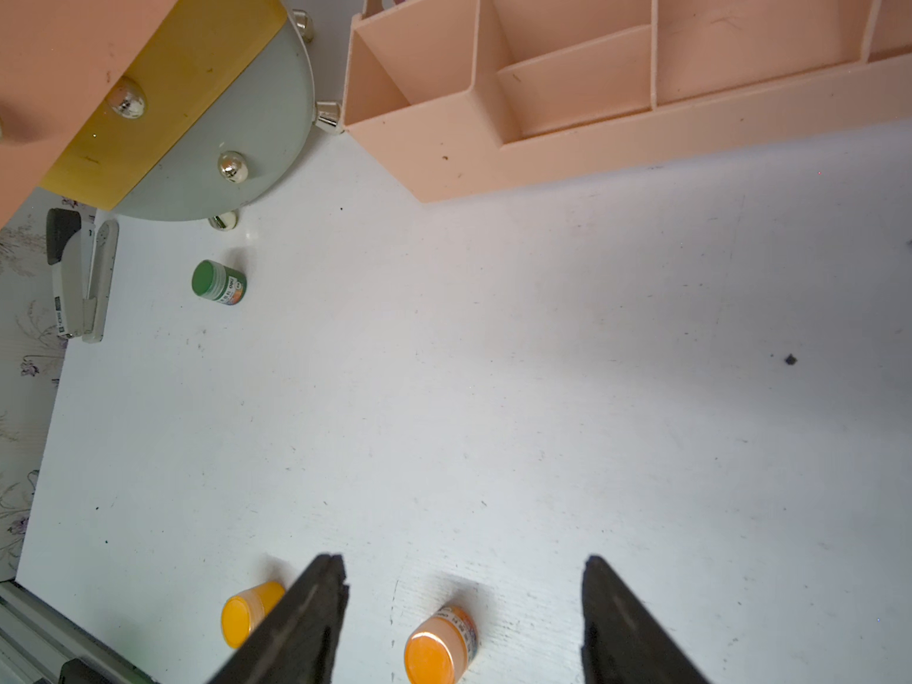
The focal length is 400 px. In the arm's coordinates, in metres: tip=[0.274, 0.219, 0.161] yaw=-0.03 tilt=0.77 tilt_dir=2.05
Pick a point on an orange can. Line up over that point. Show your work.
Orange can: pixel (246, 613)
Spot straight below the gripper: (566, 492)
Offset right in the image ~ -0.221 m
Offset up in the image ~ -0.088 m
Image right, in the arm's axes = (cos(yaw), sin(yaw)) = (cos(-0.03), sin(-0.03)) = (1.000, -0.030)
Image up, in the arm's axes = (-sin(yaw), cos(yaw)) = (0.030, 1.000)
Move = offset right * image right + offset up * image up = -0.221 * (1.000, -0.030) + (-0.088) * (0.030, 1.000) = (-0.224, -0.081) m
New position = tip + move = (0.274, 0.219) + (-0.224, -0.081) = (0.050, 0.138) m
Length of the move = sqrt((-0.224)**2 + (-0.081)**2) = 0.238 m
Already lined up (within 0.02 m)? 0.238 >= 0.02, so no
